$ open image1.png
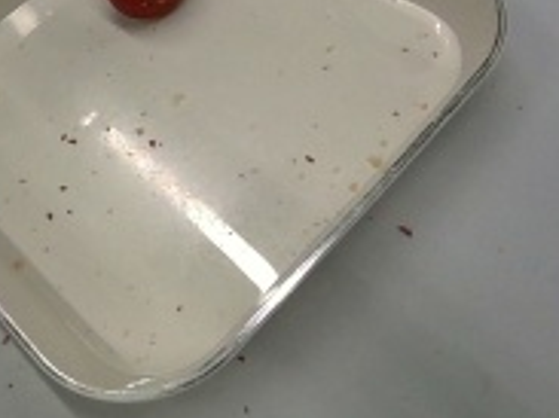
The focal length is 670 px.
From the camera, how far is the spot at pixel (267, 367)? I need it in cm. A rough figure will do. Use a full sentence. The distance between the camera and the spot at pixel (267, 367) comes out to 16 centimeters.
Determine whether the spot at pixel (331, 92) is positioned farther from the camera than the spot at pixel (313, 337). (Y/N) Y
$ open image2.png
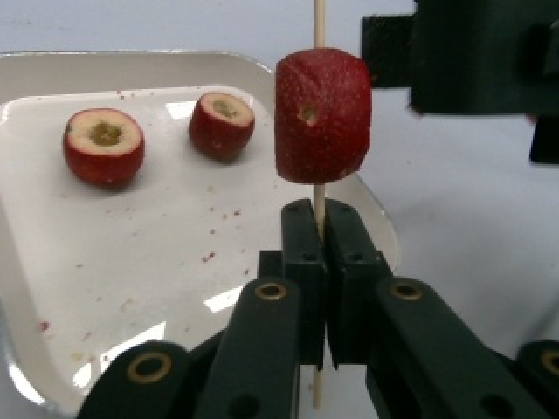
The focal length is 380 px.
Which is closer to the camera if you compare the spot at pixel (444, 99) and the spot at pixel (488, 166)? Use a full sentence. Looking at the spot at pixel (444, 99) and the spot at pixel (488, 166), the camera sits closer to the spot at pixel (444, 99).
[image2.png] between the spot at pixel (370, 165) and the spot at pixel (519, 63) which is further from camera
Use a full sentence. Checking the spot at pixel (370, 165) against the spot at pixel (519, 63), the farther from the camera turns out to be the spot at pixel (370, 165).
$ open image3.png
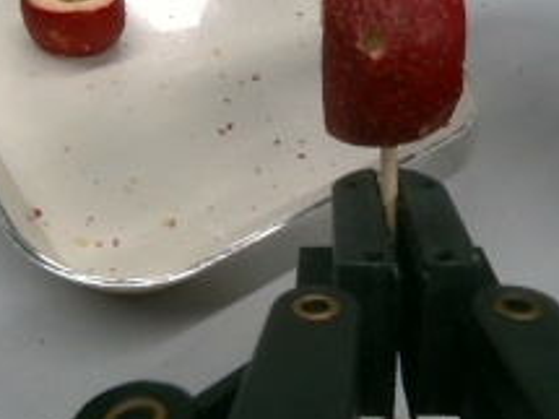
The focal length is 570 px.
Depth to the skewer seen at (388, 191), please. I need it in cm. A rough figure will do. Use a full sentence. The skewer seen at (388, 191) lies at roughly 8 centimeters from the camera.
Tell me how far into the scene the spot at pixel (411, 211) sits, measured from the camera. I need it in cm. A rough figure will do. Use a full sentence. From the viewpoint of this photo, the spot at pixel (411, 211) is 8 centimeters away.
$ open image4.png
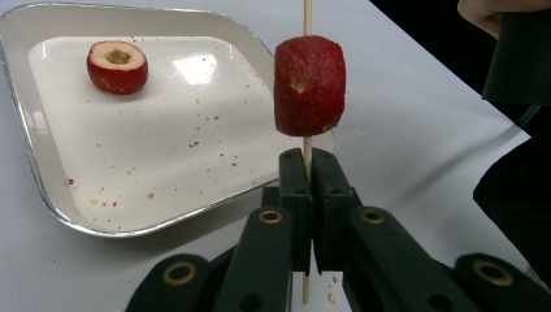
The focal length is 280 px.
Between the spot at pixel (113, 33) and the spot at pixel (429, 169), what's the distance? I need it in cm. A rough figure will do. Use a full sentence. The 3D distance between the spot at pixel (113, 33) and the spot at pixel (429, 169) comes to 25 centimeters.
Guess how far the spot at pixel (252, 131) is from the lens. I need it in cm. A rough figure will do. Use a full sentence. Measured from the camera, the spot at pixel (252, 131) is 18 centimeters away.
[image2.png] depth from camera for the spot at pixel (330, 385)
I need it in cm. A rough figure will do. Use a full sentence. The distance between the camera and the spot at pixel (330, 385) comes out to 14 centimeters.
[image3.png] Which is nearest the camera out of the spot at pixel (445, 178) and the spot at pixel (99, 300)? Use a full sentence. Looking at the spot at pixel (445, 178) and the spot at pixel (99, 300), the camera sits closer to the spot at pixel (99, 300).
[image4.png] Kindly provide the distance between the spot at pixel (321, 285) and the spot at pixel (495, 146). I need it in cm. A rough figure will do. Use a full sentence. The real-world distance between the spot at pixel (321, 285) and the spot at pixel (495, 146) is approximately 29 centimeters.
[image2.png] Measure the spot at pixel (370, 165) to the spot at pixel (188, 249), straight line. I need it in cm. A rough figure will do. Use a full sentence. A straight line from the spot at pixel (370, 165) to the spot at pixel (188, 249) would be 13 centimeters long.
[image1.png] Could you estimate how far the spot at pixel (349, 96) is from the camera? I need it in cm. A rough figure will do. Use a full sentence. The z-distance from the camera to the spot at pixel (349, 96) is 18 centimeters.
